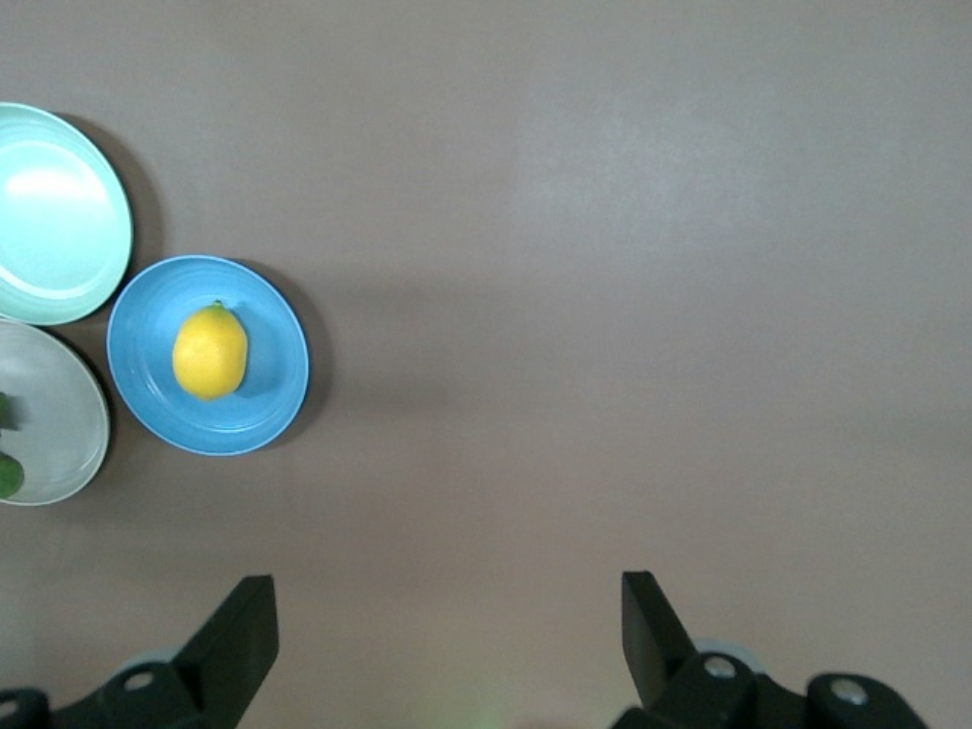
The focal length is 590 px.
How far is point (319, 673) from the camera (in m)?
0.671
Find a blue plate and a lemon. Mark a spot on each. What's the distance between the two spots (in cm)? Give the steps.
Blue plate: at (234, 424), depth ≈ 58.8 cm
Lemon: at (210, 342), depth ≈ 51.9 cm
Difference across the image ≈ 8.0 cm
Depth difference = 58.8 − 51.9 = 6.9 cm
Total distance = √(difference across the image² + depth difference²) = √(8.0² + 6.9²) = 10.6 cm
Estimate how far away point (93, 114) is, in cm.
53.5
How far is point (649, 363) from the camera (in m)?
0.567
